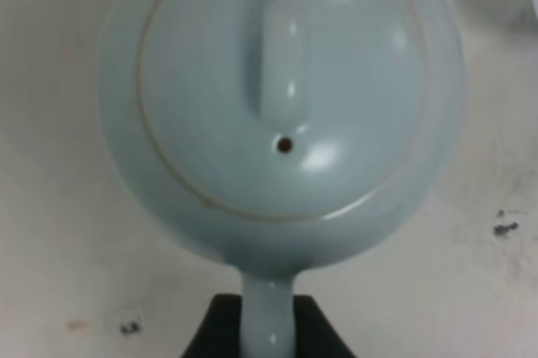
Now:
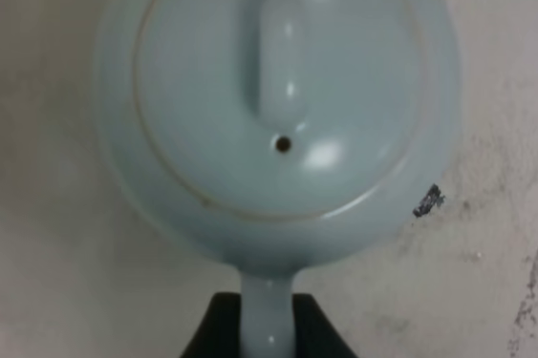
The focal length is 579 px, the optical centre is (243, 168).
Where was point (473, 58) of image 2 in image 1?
[507, 333]
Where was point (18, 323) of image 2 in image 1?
out of view
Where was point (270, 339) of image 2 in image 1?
moved
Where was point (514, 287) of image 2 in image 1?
out of view
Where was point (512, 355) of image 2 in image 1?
out of view
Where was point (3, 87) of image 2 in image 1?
[173, 284]
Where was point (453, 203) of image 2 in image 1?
out of view
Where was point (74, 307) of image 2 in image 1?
out of view
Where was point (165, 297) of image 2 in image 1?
out of view
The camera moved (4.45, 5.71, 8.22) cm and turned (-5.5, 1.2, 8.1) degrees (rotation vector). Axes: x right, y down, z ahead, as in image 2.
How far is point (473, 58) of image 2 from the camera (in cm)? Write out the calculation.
Match in image 1: (507, 333)
Lens distortion: small
Corrected for the turn = (507, 333) rotated by (5.5, -1.2, -8.1) degrees = (504, 237)
Parallax in y = 237 - 58 = 179 px
Pixels from centre = 237 - 168 = 69 px
Depth = (focal length · move down - pixels from centre · move ahead) / parallax = (579 · 5.71 - 69 · 8.22) / 179 = (3306.09 - 567.18) / 179 = 2738.91 / 179 = 15.3 cm
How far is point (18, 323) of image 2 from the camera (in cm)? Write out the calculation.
Match in image 1: out of view, so can't triangulate
Estimated depth ≈ 20.7 cm
